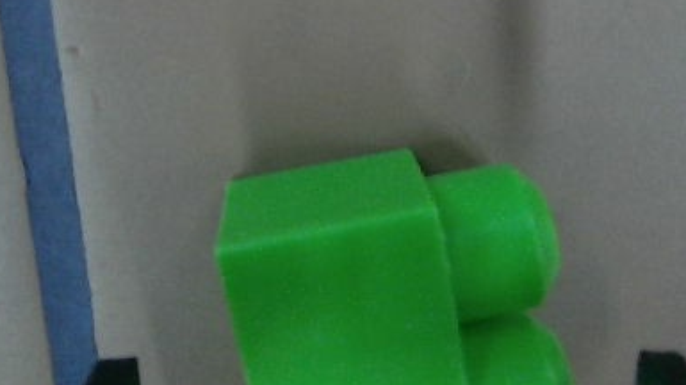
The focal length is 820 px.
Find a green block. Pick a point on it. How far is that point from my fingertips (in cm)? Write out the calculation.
Where the fingertips would meet: at (385, 381), depth ≈ 16.0 cm
Green block: at (380, 280), depth ≈ 13.6 cm
Ahead = object depth - fingertip depth = 13.6 - 16.0 = -2.4 cm
Right of the fingertips ≈ -0.2 cm
Down from the fingertips ≈ -2.5 cm
Distance = √(ahead² + right² + down²) = √((-2.4)² + (-0.2)² + (-2.5)²) = 3.5 cm
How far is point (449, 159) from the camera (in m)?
0.166
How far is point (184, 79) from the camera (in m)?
0.161
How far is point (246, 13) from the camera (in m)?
0.158
